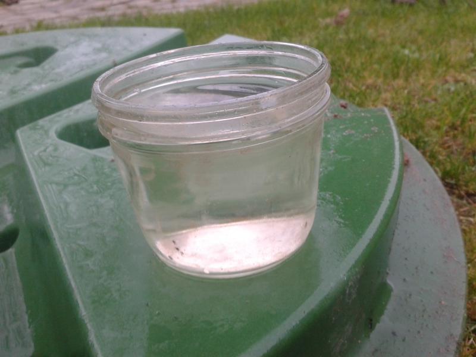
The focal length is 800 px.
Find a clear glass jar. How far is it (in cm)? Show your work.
Position in the image: (219, 151)
Endpoints: (199, 46), (242, 274)
Size in the image = sqrt((242 - 199)^2 + (274 - 46)^2) = 232 px
True size: about 9.2 cm
Depth = focal length * true size / size in the image = 800 * 9.2 / 232 = 31.7 cm
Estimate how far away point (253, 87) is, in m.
0.363
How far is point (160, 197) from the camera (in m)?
0.317
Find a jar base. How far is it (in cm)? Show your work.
Position in the image: (233, 245)
Endpoints: (158, 256), (308, 233)
Size in the image = sqrt((308 - 158)^2 + (256 - 233)^2) = 152 px
True size: about 6.1 cm
Depth = focal length * true size / size in the image = 800 * 6.1 / 152 = 32.1 cm
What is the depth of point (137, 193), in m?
0.327
